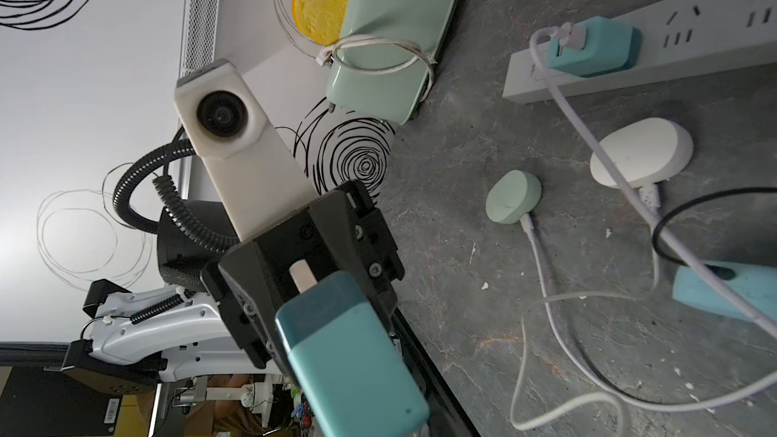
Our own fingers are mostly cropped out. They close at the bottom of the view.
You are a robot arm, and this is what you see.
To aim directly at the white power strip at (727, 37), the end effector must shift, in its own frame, up.
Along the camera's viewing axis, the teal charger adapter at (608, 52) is 261 mm out.
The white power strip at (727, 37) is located 304 mm from the end effector's fingertips.
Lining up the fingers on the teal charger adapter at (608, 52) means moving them 181 mm to the right and 78 mm up.
